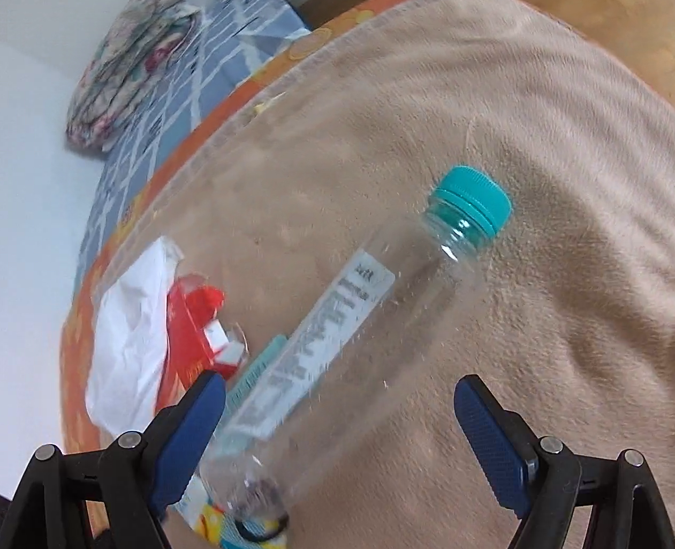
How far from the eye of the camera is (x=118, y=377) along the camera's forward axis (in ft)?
0.660

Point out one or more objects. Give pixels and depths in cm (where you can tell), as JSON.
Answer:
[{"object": "clear bottle", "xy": [350, 340]}, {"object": "black ring", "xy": [262, 527]}, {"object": "teal cap", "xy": [473, 198], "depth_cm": 11.4}]

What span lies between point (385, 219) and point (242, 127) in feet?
0.651

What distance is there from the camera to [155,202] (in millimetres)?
358

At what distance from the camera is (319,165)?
0.214 m

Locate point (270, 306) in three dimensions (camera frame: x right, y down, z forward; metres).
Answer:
(-0.042, 0.020, 0.203)

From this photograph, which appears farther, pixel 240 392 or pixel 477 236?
pixel 240 392

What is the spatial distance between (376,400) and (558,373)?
86 millimetres

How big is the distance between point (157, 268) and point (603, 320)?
27.1 cm

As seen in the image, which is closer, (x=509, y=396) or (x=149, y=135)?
(x=509, y=396)

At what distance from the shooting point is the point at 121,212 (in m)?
0.614

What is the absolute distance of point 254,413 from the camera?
163 mm

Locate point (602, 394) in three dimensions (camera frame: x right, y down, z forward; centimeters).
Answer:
(11.0, 4.9, 9.7)

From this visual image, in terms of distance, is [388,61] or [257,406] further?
[388,61]

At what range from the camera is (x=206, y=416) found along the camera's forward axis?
9.2cm

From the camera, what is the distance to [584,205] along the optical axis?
0.118 m

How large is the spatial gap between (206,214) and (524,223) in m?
0.254

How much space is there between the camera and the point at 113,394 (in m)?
0.199
